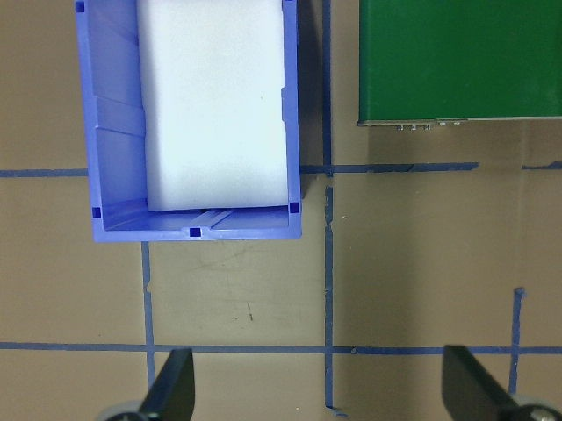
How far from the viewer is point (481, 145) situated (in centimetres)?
49.5

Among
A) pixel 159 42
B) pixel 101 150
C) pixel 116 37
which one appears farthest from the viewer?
pixel 159 42

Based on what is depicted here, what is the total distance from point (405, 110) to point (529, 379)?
390 millimetres

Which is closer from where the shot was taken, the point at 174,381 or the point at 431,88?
the point at 174,381

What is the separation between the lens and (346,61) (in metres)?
0.493

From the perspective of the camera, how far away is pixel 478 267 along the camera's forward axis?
51.3cm

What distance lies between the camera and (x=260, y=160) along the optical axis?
0.484m

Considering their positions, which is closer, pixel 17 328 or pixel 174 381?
pixel 174 381

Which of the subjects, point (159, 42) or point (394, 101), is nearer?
point (394, 101)

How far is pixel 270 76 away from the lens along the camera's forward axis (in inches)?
18.59

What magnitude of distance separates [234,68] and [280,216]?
182 millimetres

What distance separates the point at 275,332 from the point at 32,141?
405mm

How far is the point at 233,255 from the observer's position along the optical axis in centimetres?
53.1

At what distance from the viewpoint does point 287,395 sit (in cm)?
55.0

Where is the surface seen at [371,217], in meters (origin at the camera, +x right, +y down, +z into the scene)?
(0.110, 0.008, 0.514)

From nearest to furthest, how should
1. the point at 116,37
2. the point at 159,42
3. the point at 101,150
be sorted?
the point at 101,150 < the point at 116,37 < the point at 159,42

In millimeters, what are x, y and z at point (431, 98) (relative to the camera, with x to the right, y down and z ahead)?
(153, -117, 424)

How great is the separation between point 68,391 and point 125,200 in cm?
32.5

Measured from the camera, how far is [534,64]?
0.414 m

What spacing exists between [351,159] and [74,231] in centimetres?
37.7

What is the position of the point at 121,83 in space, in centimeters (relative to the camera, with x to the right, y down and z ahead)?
(-17.5, -13.7, 43.6)

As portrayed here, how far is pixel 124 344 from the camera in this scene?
0.557 meters

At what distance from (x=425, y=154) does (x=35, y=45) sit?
510mm
